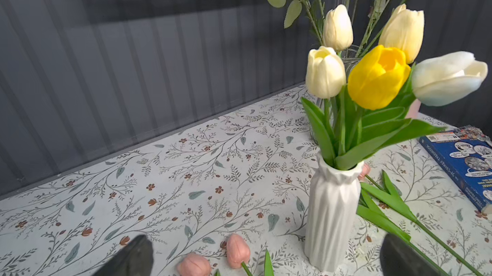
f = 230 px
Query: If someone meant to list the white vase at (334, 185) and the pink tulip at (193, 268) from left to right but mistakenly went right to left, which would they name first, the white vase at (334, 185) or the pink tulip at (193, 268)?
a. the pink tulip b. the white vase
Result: b. the white vase
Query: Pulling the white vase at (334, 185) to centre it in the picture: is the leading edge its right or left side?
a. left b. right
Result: a. left
